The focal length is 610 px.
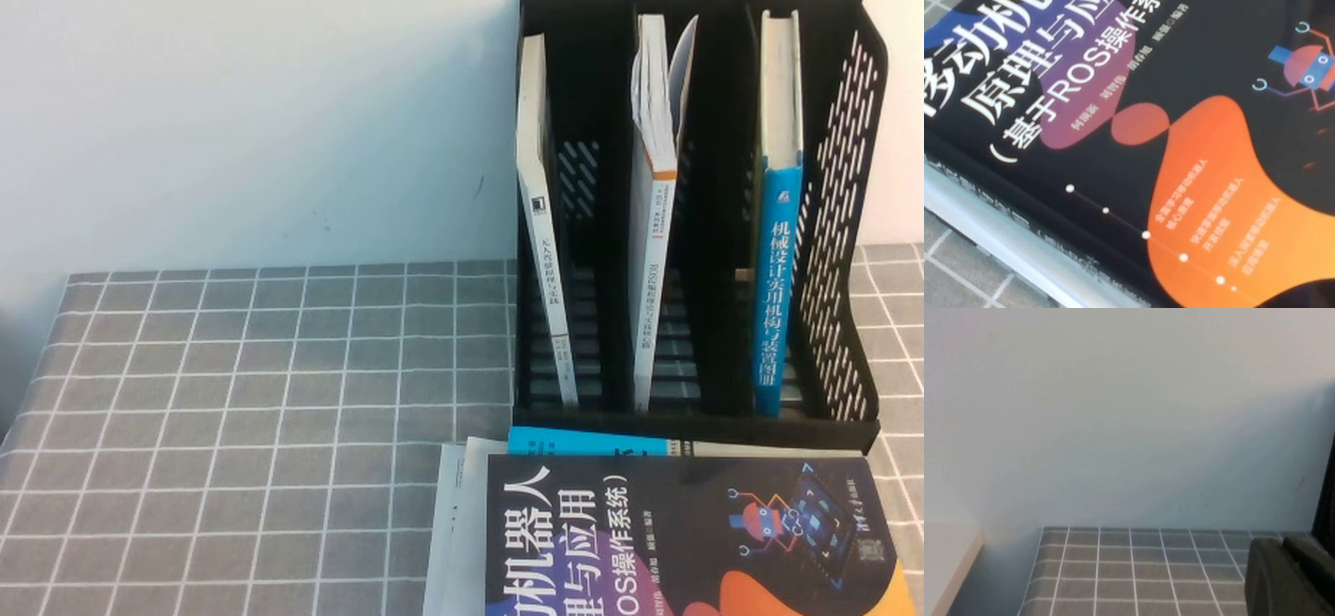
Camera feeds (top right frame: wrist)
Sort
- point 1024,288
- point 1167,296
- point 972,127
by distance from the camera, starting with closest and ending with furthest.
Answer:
point 1167,296 → point 972,127 → point 1024,288

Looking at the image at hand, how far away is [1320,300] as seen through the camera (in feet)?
0.365

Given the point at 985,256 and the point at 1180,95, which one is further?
the point at 985,256

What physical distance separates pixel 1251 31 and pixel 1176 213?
9.9 cm

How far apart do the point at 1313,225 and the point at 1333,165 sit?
0.028m

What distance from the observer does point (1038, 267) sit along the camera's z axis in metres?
0.269

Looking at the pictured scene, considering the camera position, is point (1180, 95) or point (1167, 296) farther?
point (1180, 95)

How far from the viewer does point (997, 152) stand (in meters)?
0.252

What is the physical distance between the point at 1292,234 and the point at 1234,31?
0.103 m

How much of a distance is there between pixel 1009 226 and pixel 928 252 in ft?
0.258

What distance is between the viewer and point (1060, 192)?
240 mm

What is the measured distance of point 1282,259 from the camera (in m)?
0.218

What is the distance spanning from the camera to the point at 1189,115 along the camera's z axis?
0.842ft

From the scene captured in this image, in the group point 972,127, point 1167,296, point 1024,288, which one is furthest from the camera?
point 1024,288

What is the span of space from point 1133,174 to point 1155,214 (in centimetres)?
2.0

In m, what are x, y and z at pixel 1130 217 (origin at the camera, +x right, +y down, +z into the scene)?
(0.000, 0.024, 0.231)

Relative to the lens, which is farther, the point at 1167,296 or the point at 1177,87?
the point at 1177,87

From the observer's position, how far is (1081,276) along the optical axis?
0.861ft

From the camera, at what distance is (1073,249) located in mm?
231

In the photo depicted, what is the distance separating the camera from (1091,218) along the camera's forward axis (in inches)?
9.17

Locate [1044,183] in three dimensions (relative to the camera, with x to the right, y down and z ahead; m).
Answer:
(-0.034, 0.012, 0.243)

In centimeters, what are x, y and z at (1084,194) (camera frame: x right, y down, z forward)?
(-1.8, 1.6, 23.9)

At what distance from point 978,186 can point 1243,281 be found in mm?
110
